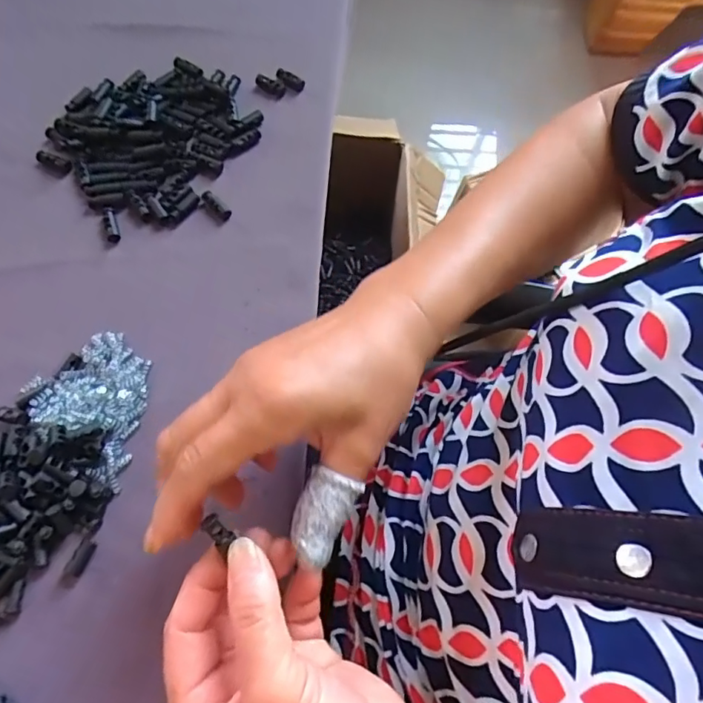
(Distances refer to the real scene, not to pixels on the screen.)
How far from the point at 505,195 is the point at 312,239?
14.3cm

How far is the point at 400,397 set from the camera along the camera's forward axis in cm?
24.0

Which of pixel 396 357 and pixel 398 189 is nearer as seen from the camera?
pixel 396 357

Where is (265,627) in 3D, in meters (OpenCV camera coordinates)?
(-0.032, 0.104, 0.197)

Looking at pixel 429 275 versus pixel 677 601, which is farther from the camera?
pixel 429 275

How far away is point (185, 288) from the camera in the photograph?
0.357m

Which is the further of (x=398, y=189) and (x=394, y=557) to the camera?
(x=398, y=189)

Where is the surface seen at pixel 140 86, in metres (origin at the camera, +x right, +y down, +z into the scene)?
(-0.168, -0.211, 0.418)

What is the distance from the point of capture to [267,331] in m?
0.348

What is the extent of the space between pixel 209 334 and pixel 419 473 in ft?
0.535

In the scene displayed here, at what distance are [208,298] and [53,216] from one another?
4.99 inches

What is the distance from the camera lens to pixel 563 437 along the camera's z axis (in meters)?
0.204

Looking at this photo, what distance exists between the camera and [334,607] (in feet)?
1.131

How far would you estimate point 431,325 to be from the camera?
0.253 metres

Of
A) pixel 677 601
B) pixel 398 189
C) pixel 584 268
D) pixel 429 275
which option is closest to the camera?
pixel 677 601

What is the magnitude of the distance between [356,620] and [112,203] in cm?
32.8

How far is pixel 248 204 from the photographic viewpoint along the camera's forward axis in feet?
1.263

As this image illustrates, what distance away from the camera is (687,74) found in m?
0.254

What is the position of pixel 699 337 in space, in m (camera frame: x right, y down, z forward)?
(0.119, -0.005, 0.179)

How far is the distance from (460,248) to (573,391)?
4.21 inches

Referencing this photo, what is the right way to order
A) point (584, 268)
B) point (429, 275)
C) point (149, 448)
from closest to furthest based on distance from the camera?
point (584, 268) → point (429, 275) → point (149, 448)

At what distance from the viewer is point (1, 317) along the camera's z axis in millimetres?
341

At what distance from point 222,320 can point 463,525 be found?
0.201m
